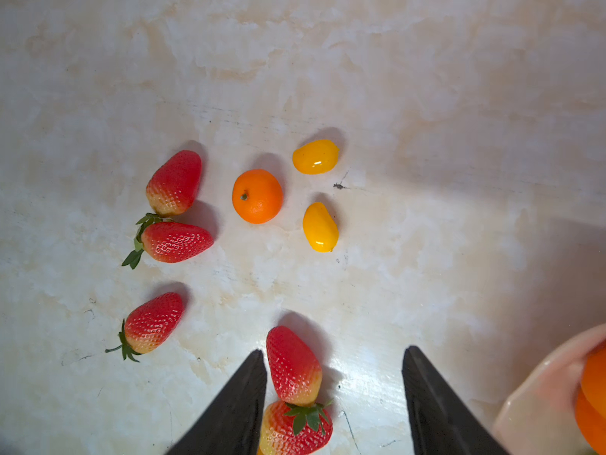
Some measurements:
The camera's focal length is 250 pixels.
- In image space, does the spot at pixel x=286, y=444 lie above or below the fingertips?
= Below
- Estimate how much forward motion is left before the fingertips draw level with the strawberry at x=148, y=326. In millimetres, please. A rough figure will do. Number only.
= 101
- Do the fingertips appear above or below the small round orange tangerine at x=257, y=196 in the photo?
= Below
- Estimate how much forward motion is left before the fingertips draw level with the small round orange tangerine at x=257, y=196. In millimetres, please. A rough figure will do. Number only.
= 128
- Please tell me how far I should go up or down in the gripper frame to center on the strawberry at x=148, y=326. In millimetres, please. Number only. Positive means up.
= -94
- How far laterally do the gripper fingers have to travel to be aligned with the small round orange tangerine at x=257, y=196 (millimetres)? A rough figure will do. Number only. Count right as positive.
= -65
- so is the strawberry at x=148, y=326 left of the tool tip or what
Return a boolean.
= True
